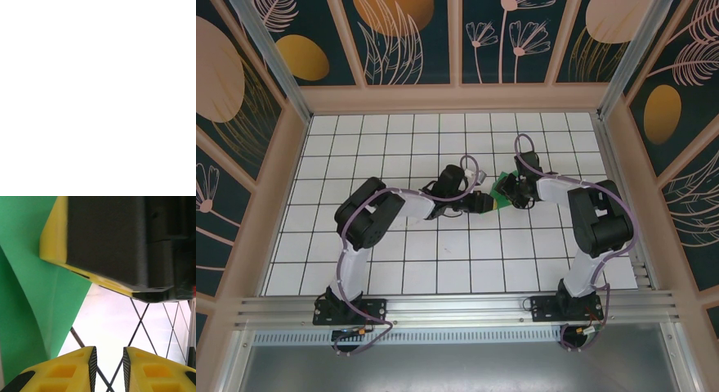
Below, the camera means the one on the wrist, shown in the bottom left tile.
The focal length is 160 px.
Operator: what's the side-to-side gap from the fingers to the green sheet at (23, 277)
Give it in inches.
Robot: left: 2.1 in
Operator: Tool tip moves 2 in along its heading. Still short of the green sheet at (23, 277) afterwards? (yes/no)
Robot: no
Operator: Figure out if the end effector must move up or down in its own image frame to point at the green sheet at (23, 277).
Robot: up
